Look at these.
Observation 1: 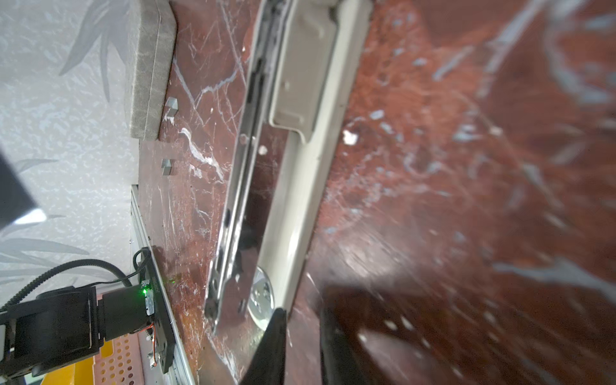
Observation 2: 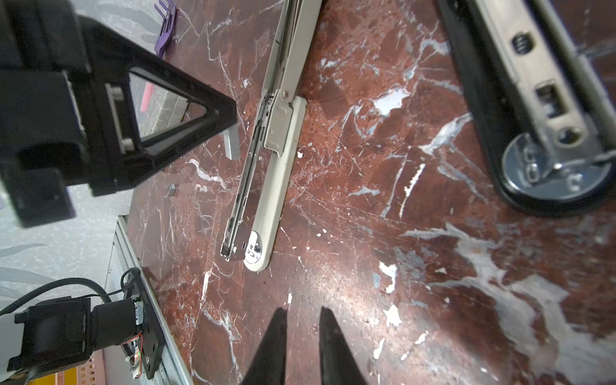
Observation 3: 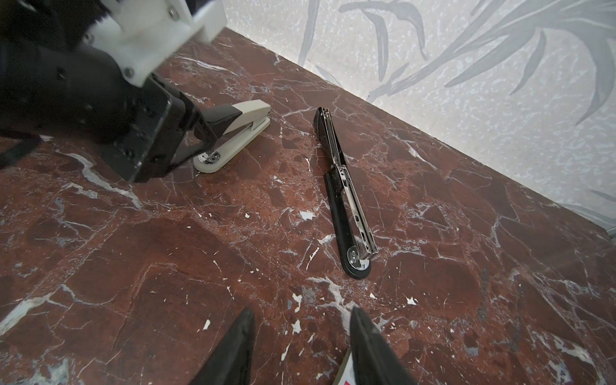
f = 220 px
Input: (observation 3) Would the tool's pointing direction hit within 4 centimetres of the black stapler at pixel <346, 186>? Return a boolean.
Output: false
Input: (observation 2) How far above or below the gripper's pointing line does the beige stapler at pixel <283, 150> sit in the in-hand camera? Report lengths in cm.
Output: 3.4 up
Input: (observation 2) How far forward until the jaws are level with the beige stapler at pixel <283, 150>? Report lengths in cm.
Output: 12.3
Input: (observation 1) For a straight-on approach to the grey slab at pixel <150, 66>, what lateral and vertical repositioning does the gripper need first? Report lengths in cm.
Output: 16.6 to the left, 9.8 up
